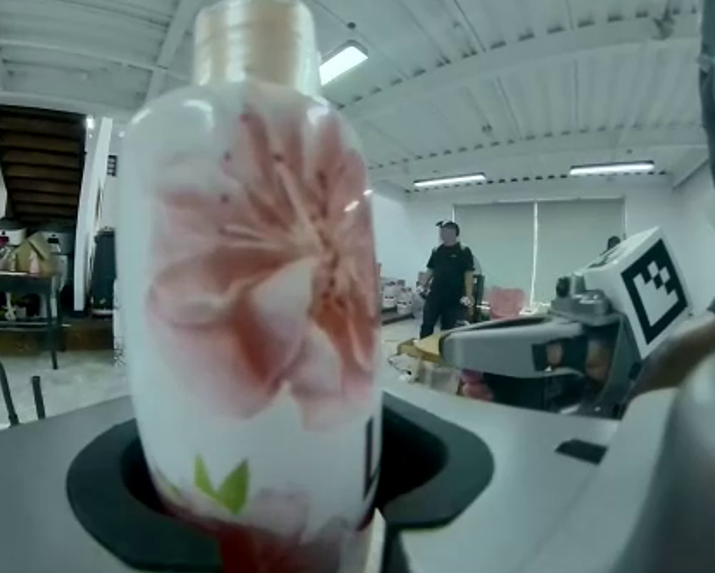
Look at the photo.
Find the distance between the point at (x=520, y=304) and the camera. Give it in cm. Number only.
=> 517.6
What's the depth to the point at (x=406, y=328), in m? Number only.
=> 5.103
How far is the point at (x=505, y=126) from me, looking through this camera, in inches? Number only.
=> 114.5
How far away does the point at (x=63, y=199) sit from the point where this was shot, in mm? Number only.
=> 2101
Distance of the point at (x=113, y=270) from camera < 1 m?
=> no
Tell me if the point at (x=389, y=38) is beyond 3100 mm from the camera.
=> no
